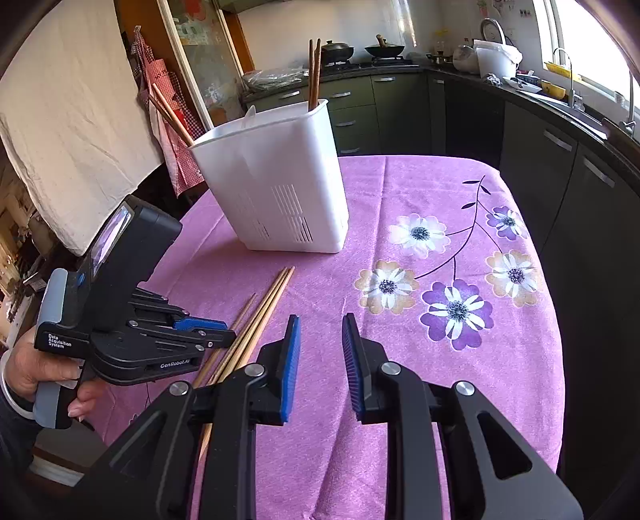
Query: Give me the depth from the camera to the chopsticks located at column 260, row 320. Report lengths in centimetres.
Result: I'd estimate 23.9 centimetres.
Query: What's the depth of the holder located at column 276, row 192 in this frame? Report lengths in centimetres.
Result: The holder located at column 276, row 192 sits about 22.7 centimetres away.
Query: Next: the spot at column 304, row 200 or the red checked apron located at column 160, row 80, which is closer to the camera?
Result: The spot at column 304, row 200, it seems.
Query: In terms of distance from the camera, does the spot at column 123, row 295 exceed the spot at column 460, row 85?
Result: no
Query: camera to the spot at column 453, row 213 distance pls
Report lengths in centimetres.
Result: Estimated at 27.8 centimetres.
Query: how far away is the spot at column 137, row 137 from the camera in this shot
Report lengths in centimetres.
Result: 86.1 centimetres.
